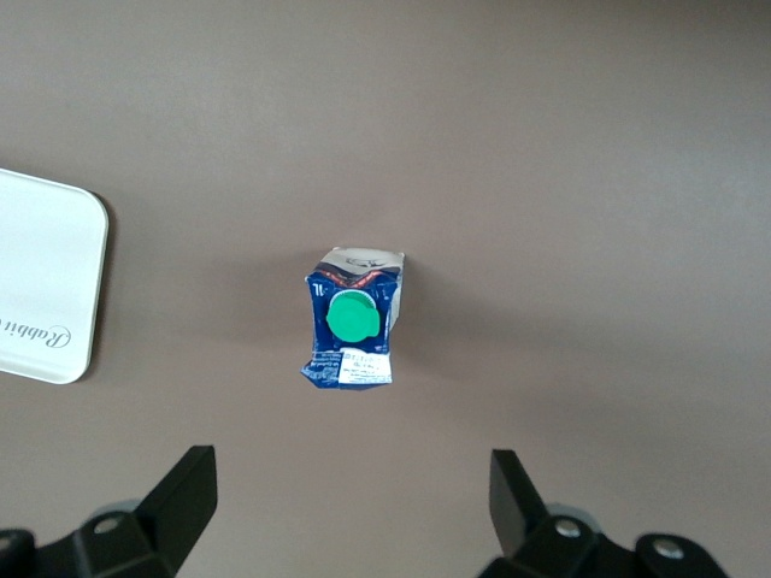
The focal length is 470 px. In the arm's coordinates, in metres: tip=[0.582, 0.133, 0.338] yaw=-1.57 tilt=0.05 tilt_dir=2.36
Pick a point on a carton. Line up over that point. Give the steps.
Carton: pixel (353, 332)
Where the gripper would land: (377, 351)
Error right in the image ≈ -0.014 m
Error up in the image ≈ 0.014 m
Image right, in the arm's axes = (cos(yaw), sin(yaw)) = (cos(-1.57), sin(-1.57)) = (0.001, -1.000)
Image up, in the arm's axes = (-sin(yaw), cos(yaw)) = (1.000, 0.001)
Move = error right · image right + error up · image up = -0.014 · (0.001, -1.000) + 0.014 · (1.000, 0.001) = (0.014, 0.014) m
Target = tip + move = (0.582, 0.133) + (0.014, 0.014) = (0.596, 0.147) m
Length of the move = √(0.014² + 0.014²) = 0.01980 m
Lined up to begin with (within 0.02 m)? 0.01980 < 0.02, so yes
